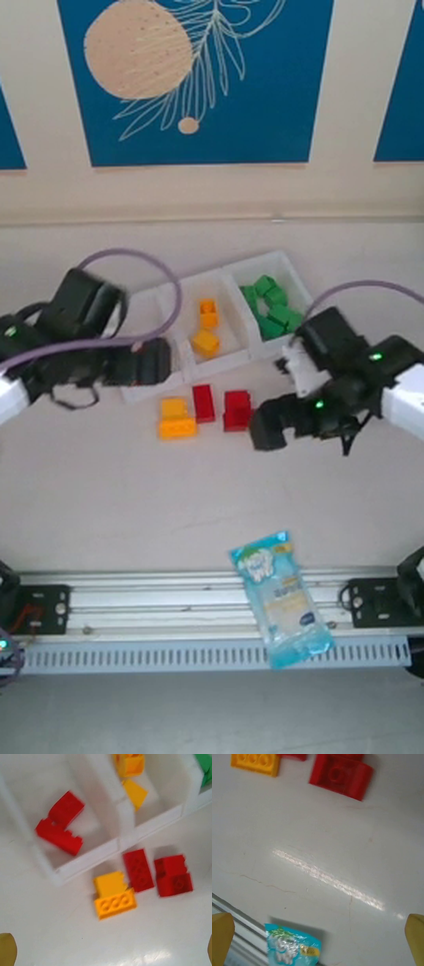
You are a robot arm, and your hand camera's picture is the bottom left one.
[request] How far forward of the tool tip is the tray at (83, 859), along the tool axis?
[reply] 17.1 cm.
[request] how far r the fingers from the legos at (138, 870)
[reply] 21.4 cm.
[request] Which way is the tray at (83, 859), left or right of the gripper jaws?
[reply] Left.
